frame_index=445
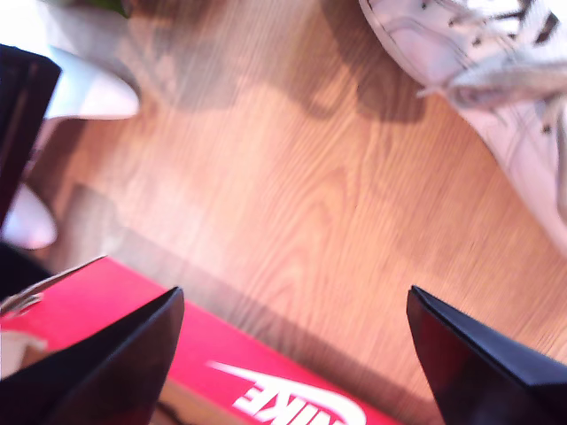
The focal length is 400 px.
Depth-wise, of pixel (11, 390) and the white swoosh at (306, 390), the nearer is pixel (11, 390).
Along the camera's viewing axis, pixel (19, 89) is 18.0 centimeters out.
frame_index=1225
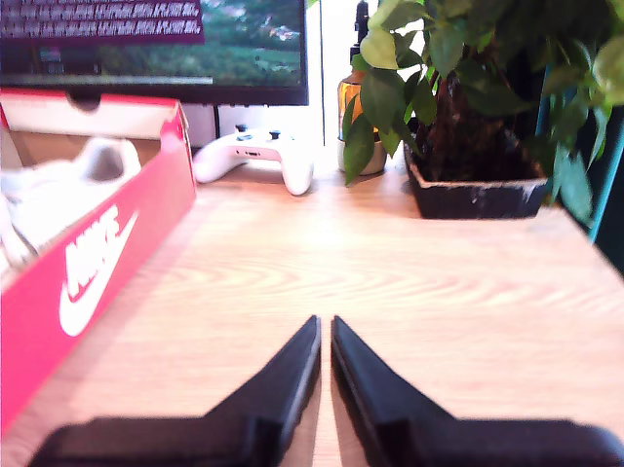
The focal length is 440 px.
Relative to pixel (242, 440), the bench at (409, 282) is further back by 31.2 centimeters.
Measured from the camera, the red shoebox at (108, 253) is 34.8 centimeters away.
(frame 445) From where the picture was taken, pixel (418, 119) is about 26.6 centimeters away.
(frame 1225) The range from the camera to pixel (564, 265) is 37.7 centimeters.
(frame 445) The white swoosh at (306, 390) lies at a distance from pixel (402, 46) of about 23.0 centimeters.
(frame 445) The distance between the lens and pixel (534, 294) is 27.1 centimeters.
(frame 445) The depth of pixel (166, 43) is 29.4 centimeters.
